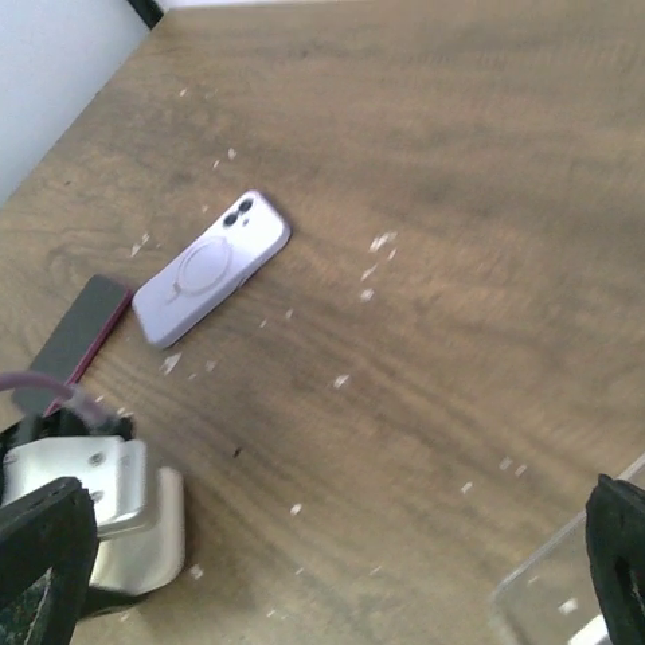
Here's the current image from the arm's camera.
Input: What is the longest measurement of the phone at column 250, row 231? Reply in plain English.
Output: 153 mm.
